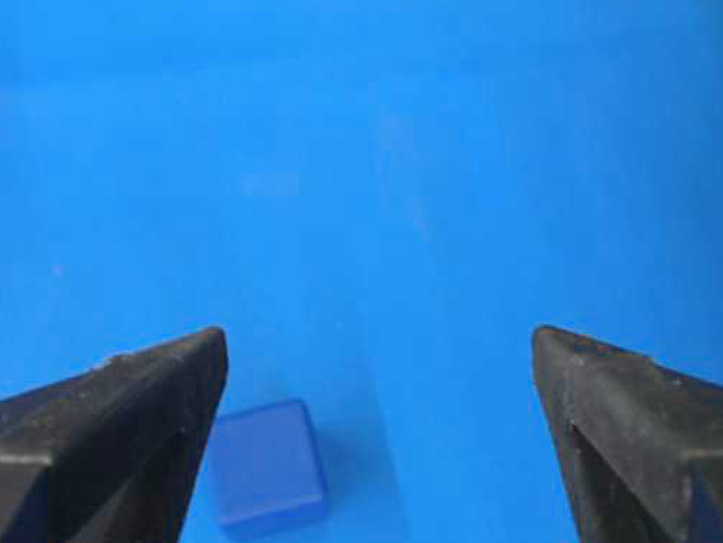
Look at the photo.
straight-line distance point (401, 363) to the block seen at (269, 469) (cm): 7.9
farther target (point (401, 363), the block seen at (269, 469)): point (401, 363)
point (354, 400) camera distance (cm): 37.8
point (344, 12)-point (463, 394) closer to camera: point (463, 394)
